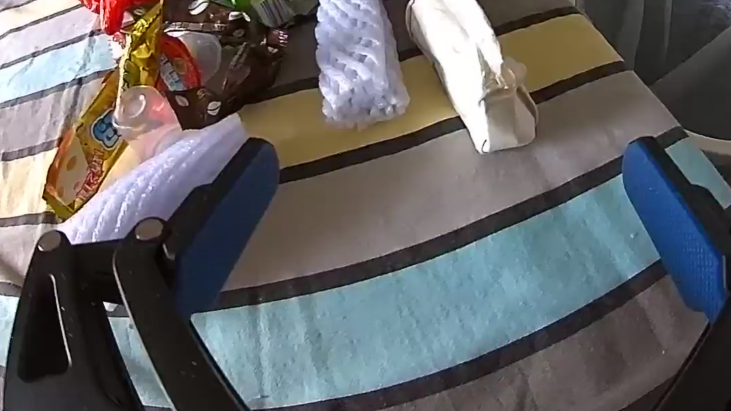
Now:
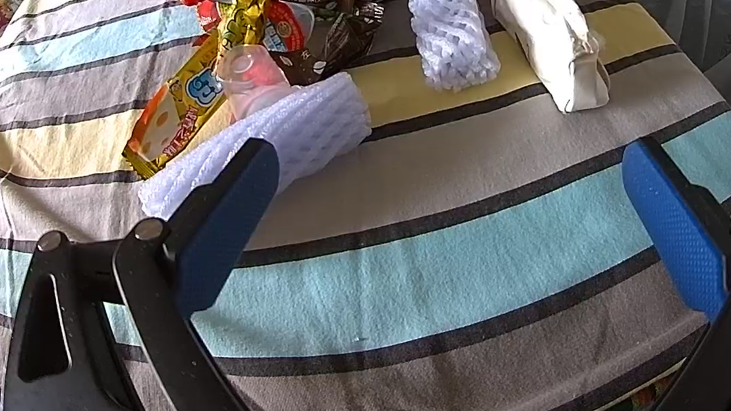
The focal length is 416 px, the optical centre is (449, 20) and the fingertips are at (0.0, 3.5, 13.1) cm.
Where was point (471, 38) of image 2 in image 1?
[369, 73]
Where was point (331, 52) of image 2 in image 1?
[228, 90]
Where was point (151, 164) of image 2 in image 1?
[68, 207]
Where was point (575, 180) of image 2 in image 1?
[491, 233]
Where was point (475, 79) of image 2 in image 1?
[381, 116]
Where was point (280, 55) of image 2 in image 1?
[177, 95]
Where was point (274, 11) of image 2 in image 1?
[169, 47]
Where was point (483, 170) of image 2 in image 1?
[386, 221]
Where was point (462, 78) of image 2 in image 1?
[367, 114]
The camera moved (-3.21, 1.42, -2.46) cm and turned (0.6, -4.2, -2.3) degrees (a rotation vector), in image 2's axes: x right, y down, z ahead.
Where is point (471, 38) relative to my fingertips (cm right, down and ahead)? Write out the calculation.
Same point in image 1: (369, 73)
Lens distortion: small
With the camera's turn undone = (369, 73) rotated by (-0.6, 4.2, 2.3) degrees = (398, 74)
Disparity in x = 398 - 471 = -73 px
Pixels from centre = 398 - 449 = -51 px
Depth = (focal length * move right - pixels from centre * move ahead) / disparity = (416 * (-3.21) - (-51) * (-2.46)) / (-73) = (-1335.36 - 125.46) / (-73) = -1460.82 / (-73) = 20.0 cm
Right of the camera = (x - centre x) * depth / focal length = (471 - 449) * 20.0 / 416 = 1.1 cm
Down from the camera = (y - centre y) * depth / focal length = (38 - 20) * 20.0 / 416 = 0.9 cm
From the fingertips = (right, down, depth) - fingertips = (1.1, 0.9, 20.0) - (0.0, 3.5, 13.1) = (1.1, -2.6, 6.9) cm
Would the fingertips close on that exact spot? no
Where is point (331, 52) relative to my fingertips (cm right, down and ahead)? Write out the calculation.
Same point in image 1: (228, 90)
Lens distortion: too large to triangulate
Depth ≈ 20.6 cm
Right of the camera ≈ -6.0 cm
Down from the camera ≈ 1.6 cm
From the fingertips = (right, down, depth) - fingertips = (-6.0, 1.6, 20.6) - (0.0, 3.5, 13.1) = (-6.0, -1.9, 7.5) cm
Would the fingertips close on that exact spot? no
